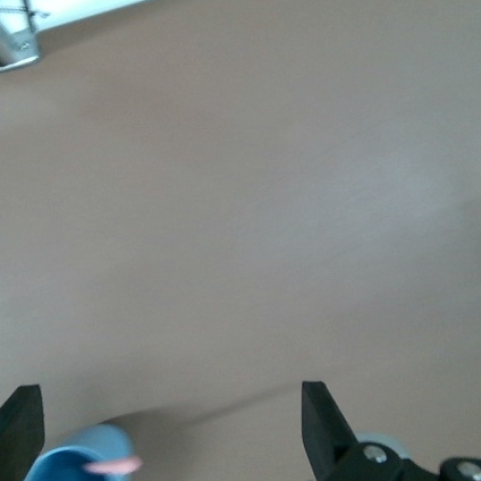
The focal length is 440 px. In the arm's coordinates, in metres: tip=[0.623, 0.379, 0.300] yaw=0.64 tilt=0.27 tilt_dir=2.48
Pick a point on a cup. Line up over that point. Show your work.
Cup: at (68, 477)
Going straight down, the gripper lands at: (211, 329)
Error right in the picture ~ -0.129 m
Error up in the picture ~ -0.126 m
Picture right, in the arm's axes = (cos(yaw), sin(yaw)) = (cos(0.64), sin(0.64)) = (0.802, 0.597)
Picture up, in the arm's axes = (-sin(yaw), cos(yaw)) = (-0.597, 0.802)
Move = error right * picture right + error up * picture up = -0.129 * (0.802, 0.597) + (-0.126) * (-0.597, 0.802) = (-0.028, -0.178) m
Goal = tip + move = (0.623, 0.379) + (-0.028, -0.178) = (0.595, 0.201) m
Distance to move = sqrt((-0.028)**2 + (-0.178)**2) = 0.180 m
Already lined up (within 0.02 m)? 0.180 >= 0.02, so no
